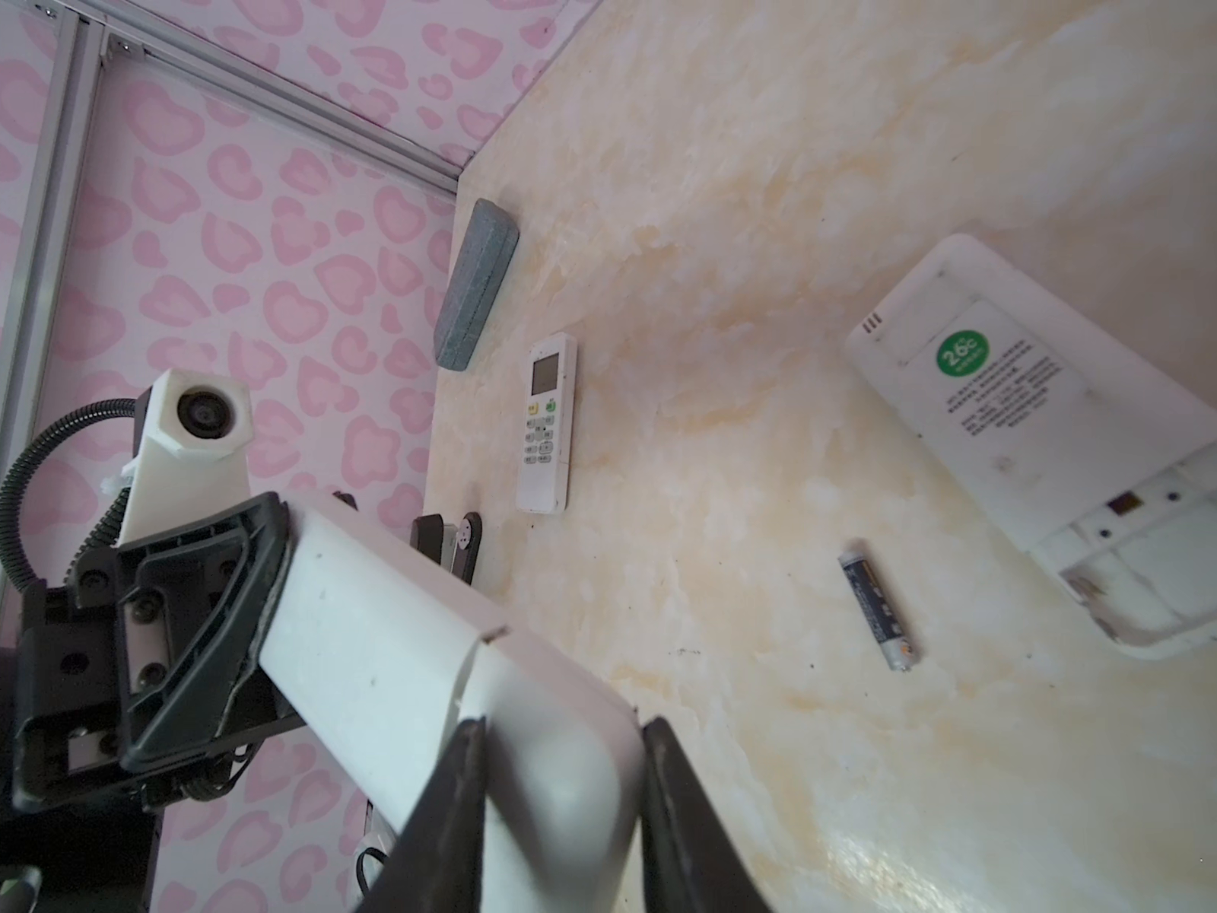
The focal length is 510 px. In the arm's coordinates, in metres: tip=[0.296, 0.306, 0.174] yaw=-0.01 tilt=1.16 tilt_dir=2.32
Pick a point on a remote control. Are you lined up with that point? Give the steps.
Remote control: at (546, 434)
Going straight down, the gripper lands at: (938, 678)
Gap right in the picture ≈ -0.227 m
Gap up in the picture ≈ 0.142 m
Picture right, in the arm's axes = (cos(yaw), sin(yaw)) = (cos(-0.01), sin(-0.01)) = (1.000, -0.010)
Picture up, in the arm's axes = (-sin(yaw), cos(yaw)) = (0.010, 1.000)
Move = gap right × picture right + gap up × picture up = -0.227 × (1.000, -0.010) + 0.142 × (0.010, 1.000) = (-0.226, 0.144) m
New position = tip + move = (0.296, 0.306) + (-0.226, 0.144) = (0.070, 0.450) m
Distance to move = √((-0.226)² + 0.144²) = 0.268 m
Lined up (within 0.02 m)? 0.268 ≥ 0.02, so no
